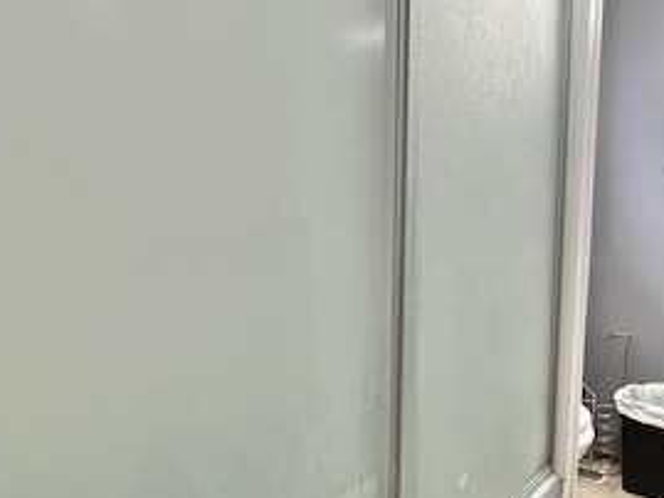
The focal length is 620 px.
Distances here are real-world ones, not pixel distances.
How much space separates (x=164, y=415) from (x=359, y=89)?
1.75ft

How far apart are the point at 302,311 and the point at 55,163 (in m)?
0.38

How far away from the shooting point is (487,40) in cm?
126

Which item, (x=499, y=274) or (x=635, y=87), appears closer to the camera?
(x=499, y=274)

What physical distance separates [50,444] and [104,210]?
0.80 feet

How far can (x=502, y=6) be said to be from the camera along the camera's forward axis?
1.29 meters

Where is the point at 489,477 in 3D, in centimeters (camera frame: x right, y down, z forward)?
(39, 54, 144)

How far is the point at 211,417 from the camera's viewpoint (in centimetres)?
86

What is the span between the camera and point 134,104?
0.75 meters

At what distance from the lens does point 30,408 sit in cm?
72

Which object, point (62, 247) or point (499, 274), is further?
point (499, 274)

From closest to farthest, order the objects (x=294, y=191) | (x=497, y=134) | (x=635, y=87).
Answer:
(x=294, y=191), (x=497, y=134), (x=635, y=87)

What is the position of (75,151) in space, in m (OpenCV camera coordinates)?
(-0.24, -0.10, 0.72)

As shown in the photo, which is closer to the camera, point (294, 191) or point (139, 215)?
point (139, 215)

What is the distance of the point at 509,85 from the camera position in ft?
4.39

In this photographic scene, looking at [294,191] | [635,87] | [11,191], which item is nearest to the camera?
[11,191]

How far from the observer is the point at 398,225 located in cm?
109

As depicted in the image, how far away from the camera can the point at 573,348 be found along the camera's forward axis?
167 cm

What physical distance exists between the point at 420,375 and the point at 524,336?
47 centimetres

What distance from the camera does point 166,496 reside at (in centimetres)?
82

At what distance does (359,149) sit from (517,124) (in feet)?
1.82

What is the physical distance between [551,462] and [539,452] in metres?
0.08

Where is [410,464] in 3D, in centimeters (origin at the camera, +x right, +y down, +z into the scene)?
(17, 41, 119)
